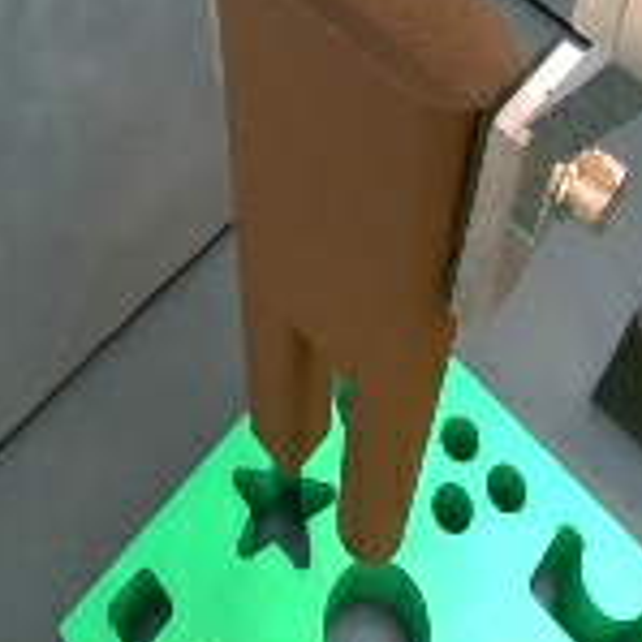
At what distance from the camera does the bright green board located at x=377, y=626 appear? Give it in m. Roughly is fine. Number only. 0.38
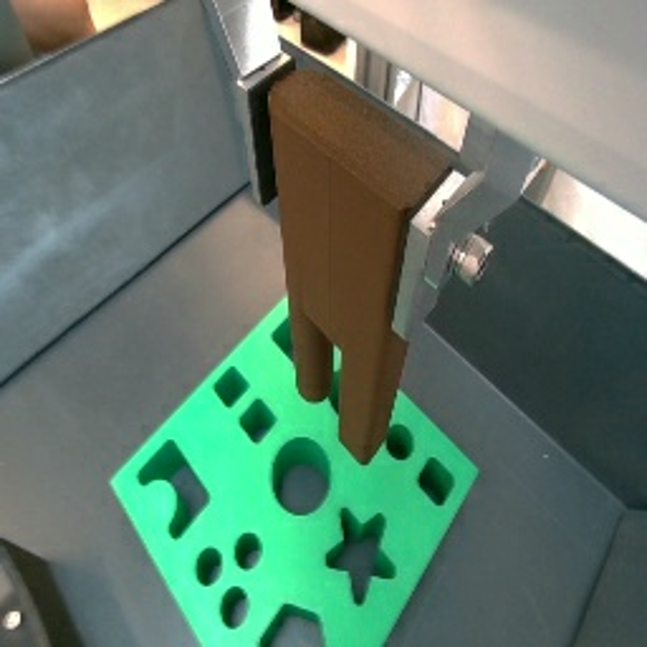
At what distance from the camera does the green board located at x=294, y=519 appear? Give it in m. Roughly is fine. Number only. 0.33
